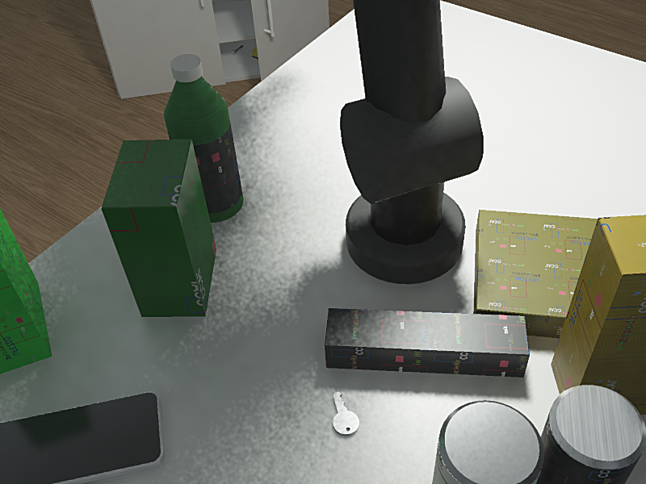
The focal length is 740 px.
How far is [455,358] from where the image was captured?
67.1 cm

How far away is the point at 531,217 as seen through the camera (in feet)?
2.55

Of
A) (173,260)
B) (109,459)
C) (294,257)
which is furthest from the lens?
(294,257)

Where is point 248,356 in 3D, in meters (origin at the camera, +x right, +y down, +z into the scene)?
(-0.072, 0.112, 0.715)

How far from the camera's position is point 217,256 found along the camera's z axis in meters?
0.81

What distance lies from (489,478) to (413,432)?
5.94 inches

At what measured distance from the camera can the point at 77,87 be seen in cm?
265.4

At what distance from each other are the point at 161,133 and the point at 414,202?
1872 millimetres

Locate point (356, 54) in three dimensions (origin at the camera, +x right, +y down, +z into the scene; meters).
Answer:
(0.048, -0.271, 1.064)

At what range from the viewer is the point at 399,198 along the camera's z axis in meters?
0.71

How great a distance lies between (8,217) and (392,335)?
183.7 centimetres

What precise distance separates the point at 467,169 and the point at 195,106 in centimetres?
27.6

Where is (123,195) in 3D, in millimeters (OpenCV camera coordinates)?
(-176, -41, 648)

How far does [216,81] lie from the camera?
2.61 m

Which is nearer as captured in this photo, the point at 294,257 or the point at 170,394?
the point at 170,394

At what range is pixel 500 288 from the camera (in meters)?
0.71

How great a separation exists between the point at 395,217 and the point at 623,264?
0.855ft

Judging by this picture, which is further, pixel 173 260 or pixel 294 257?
pixel 294 257

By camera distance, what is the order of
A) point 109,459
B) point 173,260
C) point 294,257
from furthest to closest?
point 294,257 > point 173,260 > point 109,459

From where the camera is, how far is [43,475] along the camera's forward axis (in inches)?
24.86

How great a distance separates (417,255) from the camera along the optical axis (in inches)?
29.44

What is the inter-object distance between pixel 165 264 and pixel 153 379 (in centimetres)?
11.1
